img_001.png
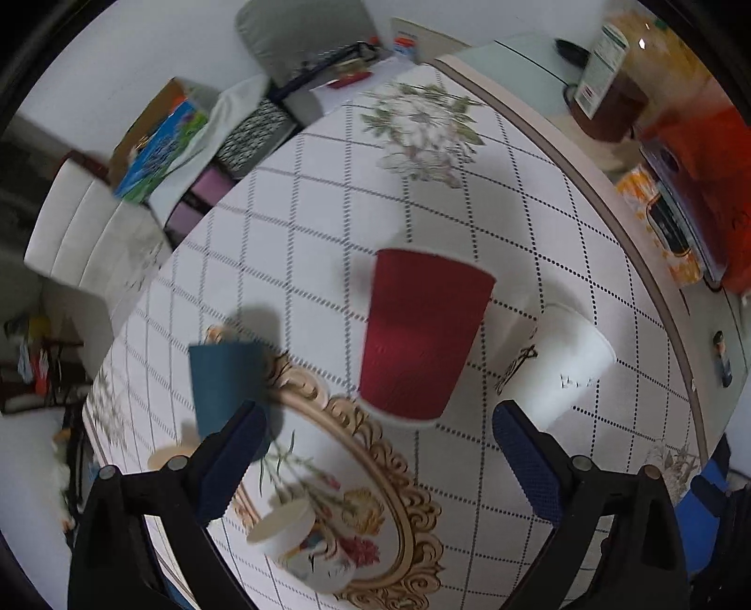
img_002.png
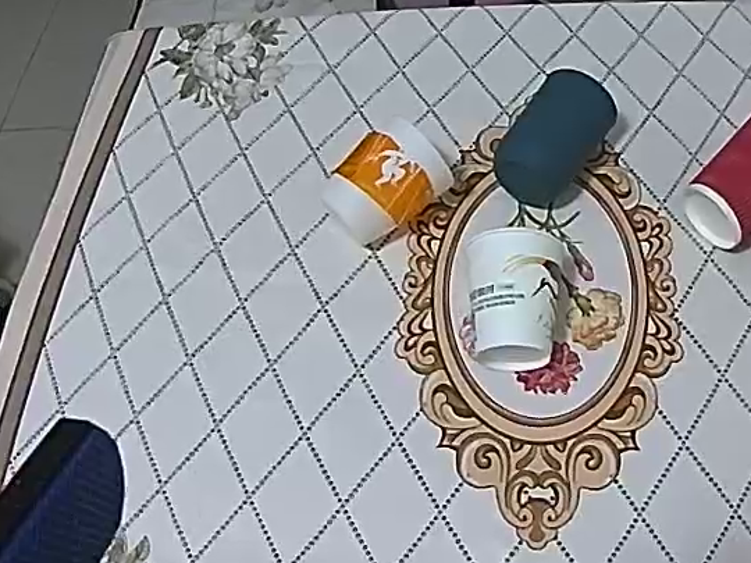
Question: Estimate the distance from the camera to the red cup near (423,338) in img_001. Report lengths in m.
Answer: 0.168 metres.

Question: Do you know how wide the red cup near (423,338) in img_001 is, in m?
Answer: 0.070 metres.

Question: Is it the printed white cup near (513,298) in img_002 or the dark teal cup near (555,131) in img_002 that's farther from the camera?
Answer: The dark teal cup.

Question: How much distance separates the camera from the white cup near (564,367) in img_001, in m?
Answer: 0.158 metres.

